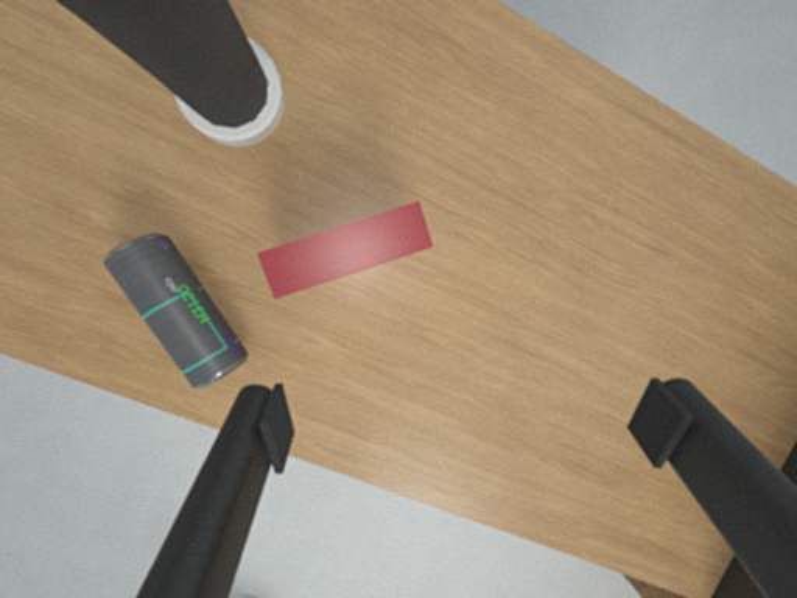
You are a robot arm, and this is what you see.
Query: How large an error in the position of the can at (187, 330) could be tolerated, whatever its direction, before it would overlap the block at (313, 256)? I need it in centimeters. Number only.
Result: 6.4
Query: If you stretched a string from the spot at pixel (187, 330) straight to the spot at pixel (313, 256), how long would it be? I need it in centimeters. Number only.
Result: 12.9
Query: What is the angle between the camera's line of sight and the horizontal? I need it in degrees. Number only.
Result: 81
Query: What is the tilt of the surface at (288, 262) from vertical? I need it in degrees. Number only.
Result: 90
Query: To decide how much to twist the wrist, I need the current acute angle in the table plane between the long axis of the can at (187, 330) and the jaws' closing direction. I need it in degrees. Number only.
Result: 61
